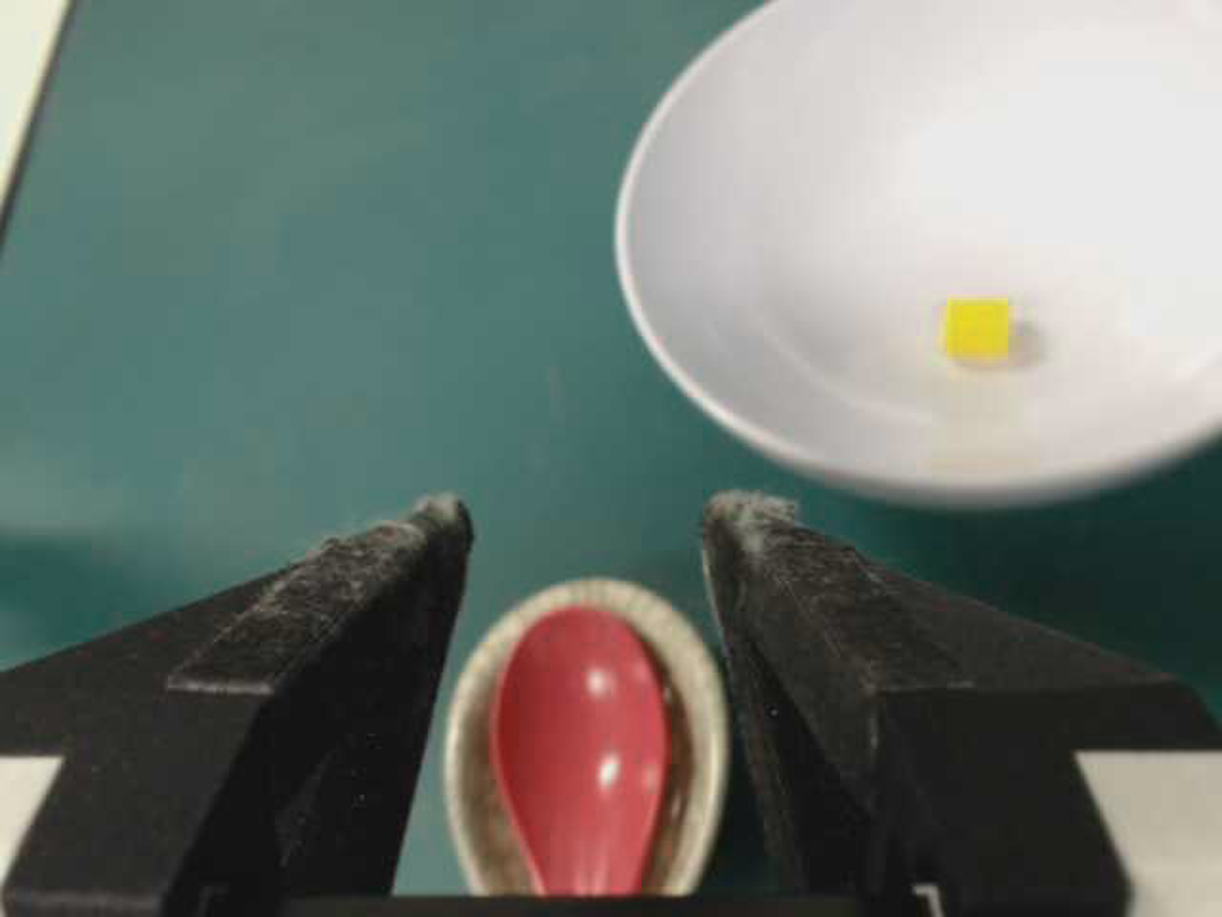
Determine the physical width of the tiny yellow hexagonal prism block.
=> Around 1.5 cm.
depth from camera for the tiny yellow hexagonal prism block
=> Around 29.4 cm.
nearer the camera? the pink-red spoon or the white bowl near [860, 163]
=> The pink-red spoon.
